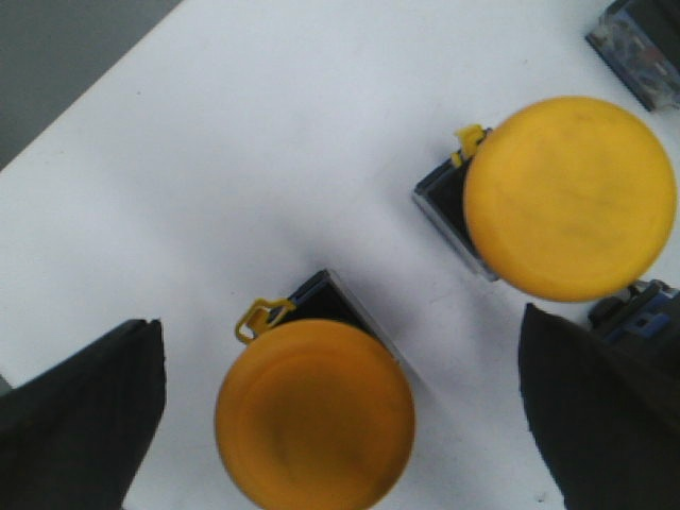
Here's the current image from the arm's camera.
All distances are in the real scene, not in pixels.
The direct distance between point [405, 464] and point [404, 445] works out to 0.4 centimetres.
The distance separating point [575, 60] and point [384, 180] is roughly 7.1 centimetres.
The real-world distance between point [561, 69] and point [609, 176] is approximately 8.7 centimetres.
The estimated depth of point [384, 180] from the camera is 16.8 centimetres.
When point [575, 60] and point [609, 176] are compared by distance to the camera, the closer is point [609, 176].
